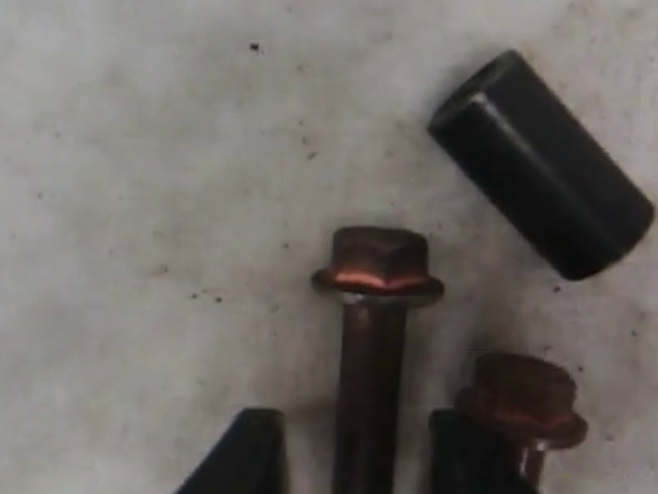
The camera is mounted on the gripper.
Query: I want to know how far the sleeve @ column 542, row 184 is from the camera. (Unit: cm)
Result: The sleeve @ column 542, row 184 is at a depth of 11.6cm.
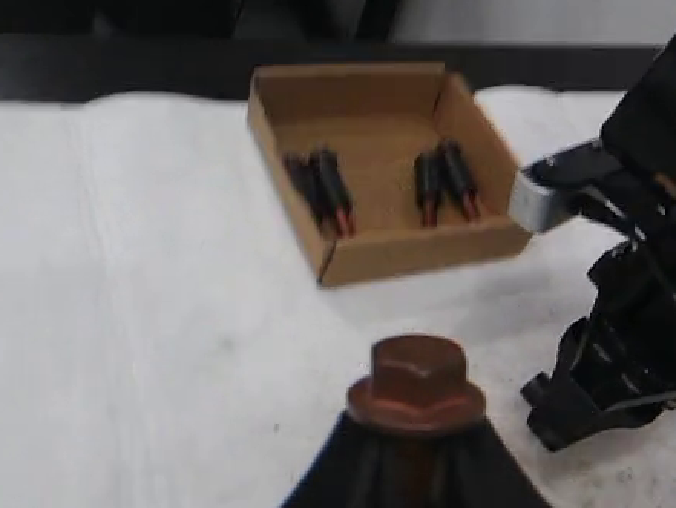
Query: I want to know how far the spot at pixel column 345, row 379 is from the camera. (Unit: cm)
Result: The spot at pixel column 345, row 379 is at a depth of 41.5cm.
